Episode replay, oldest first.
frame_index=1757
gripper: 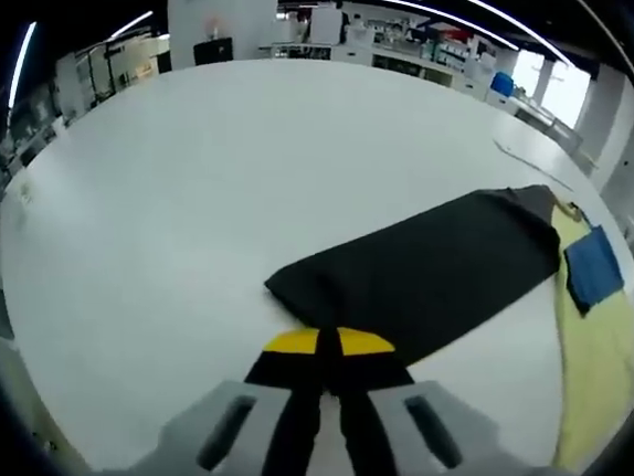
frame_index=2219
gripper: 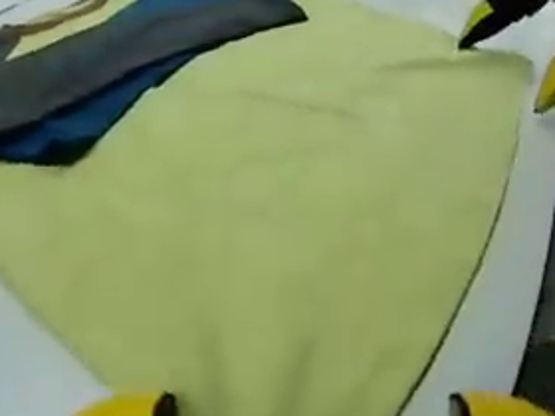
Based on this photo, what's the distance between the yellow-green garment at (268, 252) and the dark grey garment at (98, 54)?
~20.9 centimetres

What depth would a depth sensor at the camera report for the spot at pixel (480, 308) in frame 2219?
~15.3 centimetres

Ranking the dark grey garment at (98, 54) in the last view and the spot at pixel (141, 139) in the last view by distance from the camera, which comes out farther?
the dark grey garment at (98, 54) in the last view

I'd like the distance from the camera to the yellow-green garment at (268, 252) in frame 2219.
~16.8 centimetres

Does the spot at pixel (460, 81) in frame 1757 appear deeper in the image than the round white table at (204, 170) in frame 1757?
yes

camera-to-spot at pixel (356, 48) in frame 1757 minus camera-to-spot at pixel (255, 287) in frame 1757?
~141.6 centimetres

